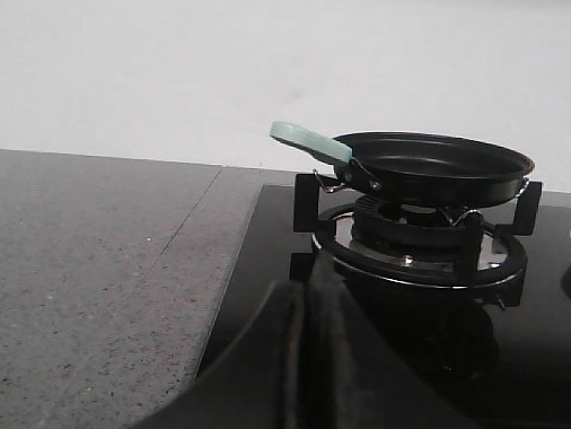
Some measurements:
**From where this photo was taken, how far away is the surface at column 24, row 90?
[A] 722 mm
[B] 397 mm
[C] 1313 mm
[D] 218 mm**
[A]

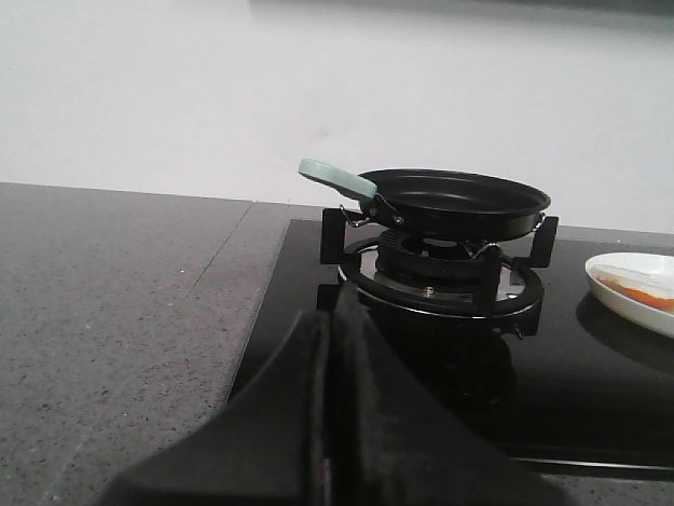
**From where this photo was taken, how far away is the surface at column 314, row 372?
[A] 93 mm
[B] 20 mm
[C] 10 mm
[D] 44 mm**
[A]

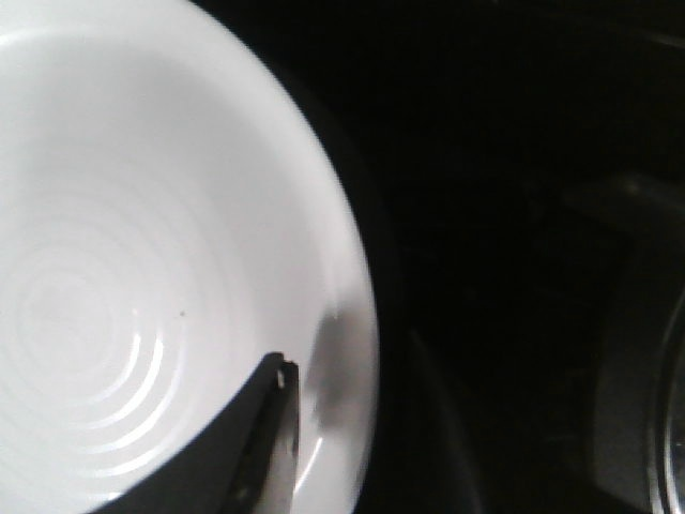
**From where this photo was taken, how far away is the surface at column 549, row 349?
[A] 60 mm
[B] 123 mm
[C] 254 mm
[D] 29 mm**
[B]

